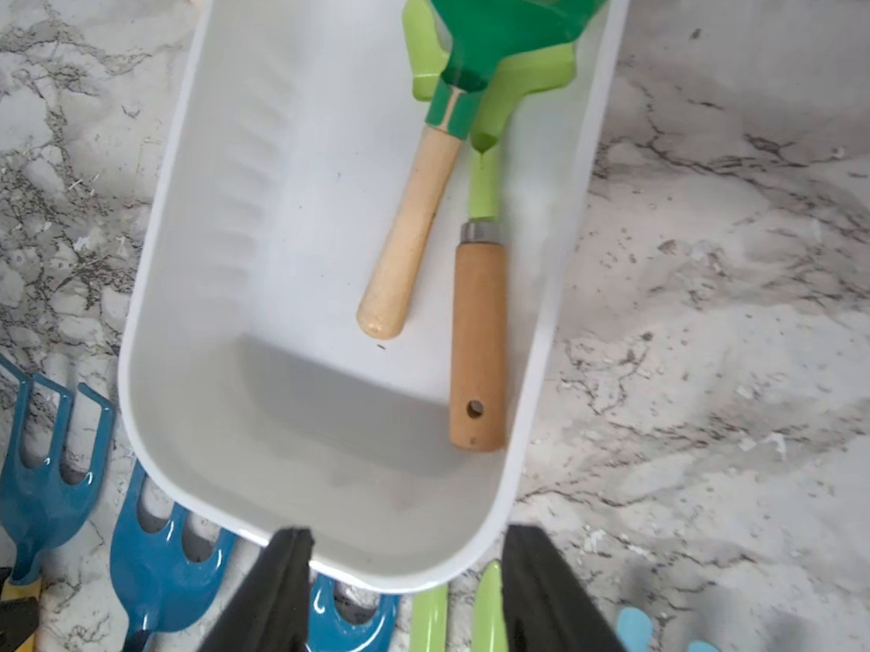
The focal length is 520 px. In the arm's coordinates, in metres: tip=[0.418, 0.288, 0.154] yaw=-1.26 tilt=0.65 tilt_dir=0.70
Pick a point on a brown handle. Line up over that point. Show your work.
Brown handle: at (476, 336)
Spot straight below the gripper: (477, 443)
Offset right in the image ~ 0.000 m
Offset up in the image ~ 0.039 m
Image right, in the arm's axes = (cos(yaw), sin(yaw)) = (cos(-1.26), sin(-1.26)) = (0.306, -0.952)
Image up, in the arm's axes = (-sin(yaw), cos(yaw)) = (0.952, 0.306)
Move = offset right * image right + offset up * image up = 0.000 * (0.306, -0.952) + 0.039 * (0.952, 0.306) = (0.037, 0.012) m
Target = tip + move = (0.418, 0.288) + (0.037, 0.012) = (0.455, 0.300) m
Length of the move = sqrt(0.037**2 + 0.012**2) = 0.039 m
Lined up to begin with (within 0.02 m)? 0.039 >= 0.02, so no
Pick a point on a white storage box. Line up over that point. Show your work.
White storage box: at (209, 254)
Spot straight below the gripper: (477, 443)
Offset right in the image ~ -0.123 m
Offset up in the image ~ 0.074 m
Image right, in the arm's axes = (cos(yaw), sin(yaw)) = (cos(-1.26), sin(-1.26)) = (0.306, -0.952)
Image up, in the arm's axes = (-sin(yaw), cos(yaw)) = (0.952, 0.306)
Move = offset right * image right + offset up * image up = -0.123 * (0.306, -0.952) + 0.074 * (0.952, 0.306) = (0.033, 0.140) m
Target = tip + move = (0.418, 0.288) + (0.033, 0.140) = (0.451, 0.428) m
Length of the move = sqrt(0.033**2 + 0.140**2) = 0.144 m
Lined up to begin with (within 0.02 m)? 0.144 >= 0.02, so no
